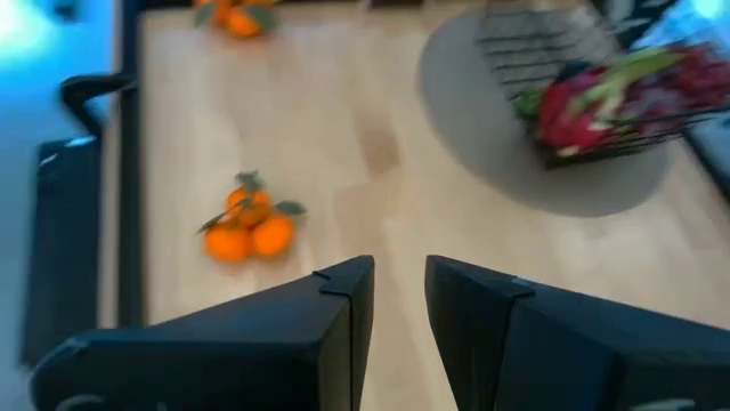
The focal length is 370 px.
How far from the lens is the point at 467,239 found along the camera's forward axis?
1.371 ft

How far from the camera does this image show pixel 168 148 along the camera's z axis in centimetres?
42.4

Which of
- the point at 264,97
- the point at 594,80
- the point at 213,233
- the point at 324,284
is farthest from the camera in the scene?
the point at 264,97

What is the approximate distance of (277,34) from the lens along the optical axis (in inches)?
20.67

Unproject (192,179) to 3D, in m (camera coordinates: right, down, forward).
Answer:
(-0.196, -0.034, 0.410)

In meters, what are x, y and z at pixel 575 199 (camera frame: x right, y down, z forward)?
(0.259, -0.013, 0.458)

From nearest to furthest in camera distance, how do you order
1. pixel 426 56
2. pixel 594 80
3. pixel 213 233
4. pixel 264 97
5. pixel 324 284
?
pixel 324 284
pixel 213 233
pixel 594 80
pixel 264 97
pixel 426 56

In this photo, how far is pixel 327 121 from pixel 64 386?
450 millimetres

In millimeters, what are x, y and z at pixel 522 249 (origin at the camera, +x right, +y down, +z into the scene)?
(177, 45, 421)

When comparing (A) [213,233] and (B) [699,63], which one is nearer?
(A) [213,233]

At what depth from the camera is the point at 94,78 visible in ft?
1.35

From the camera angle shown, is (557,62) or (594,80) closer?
(594,80)

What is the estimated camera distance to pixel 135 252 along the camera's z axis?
1.174ft

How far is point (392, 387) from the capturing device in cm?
34.1

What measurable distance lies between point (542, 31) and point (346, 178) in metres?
0.43

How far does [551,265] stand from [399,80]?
309 mm

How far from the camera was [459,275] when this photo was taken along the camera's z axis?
83mm

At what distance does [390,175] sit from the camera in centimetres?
44.5

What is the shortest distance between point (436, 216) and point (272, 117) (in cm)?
23.7

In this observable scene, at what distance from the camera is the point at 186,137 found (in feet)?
1.42

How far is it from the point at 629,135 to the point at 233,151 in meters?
0.44

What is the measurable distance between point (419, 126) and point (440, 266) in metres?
0.41

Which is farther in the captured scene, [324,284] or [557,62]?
[557,62]
